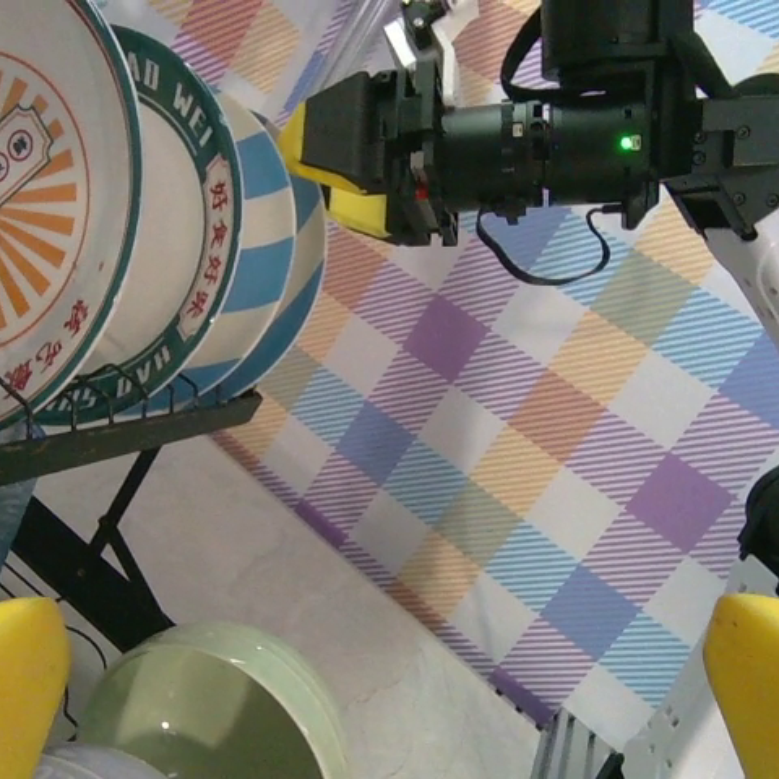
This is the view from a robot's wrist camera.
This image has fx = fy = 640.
- the blue-and-white striped plate at (x=312, y=234) left or right of hand: left
- camera depth of the blue-and-white striped plate at (x=312, y=234): 37.1 centimeters
